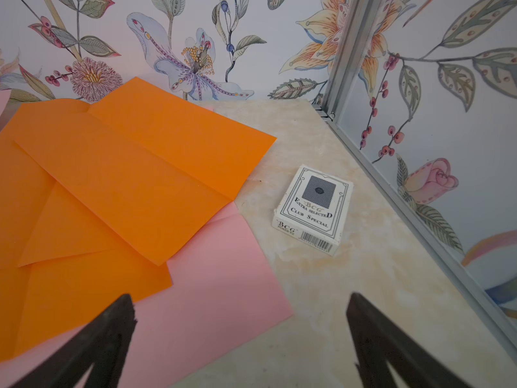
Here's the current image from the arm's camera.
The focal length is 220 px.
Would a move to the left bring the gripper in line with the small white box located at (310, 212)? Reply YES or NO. NO
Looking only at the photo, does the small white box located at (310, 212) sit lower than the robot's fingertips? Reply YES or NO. NO.
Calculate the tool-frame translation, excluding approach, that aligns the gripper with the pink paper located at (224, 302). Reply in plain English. Aligning the claw with the pink paper located at (224, 302) in the gripper's frame takes 1.4 centimeters to the left and 6.9 centimeters down.
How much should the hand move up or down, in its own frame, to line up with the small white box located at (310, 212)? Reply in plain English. For the arm to point straight at the small white box located at (310, 212), its up/down shift in the end effector's frame is 3.5 centimeters down.
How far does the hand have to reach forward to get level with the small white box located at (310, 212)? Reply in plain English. Projected onto the approach axis, the distance from the fingertips to the small white box located at (310, 212) comes to 12.8 centimeters.
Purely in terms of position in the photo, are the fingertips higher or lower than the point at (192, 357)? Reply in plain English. In the photo, the fingertips appear higher than the point at (192, 357).
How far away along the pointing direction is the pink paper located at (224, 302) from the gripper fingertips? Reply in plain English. For the fingertips to be even with the pink paper located at (224, 302), the arm must advance 5.5 centimeters.
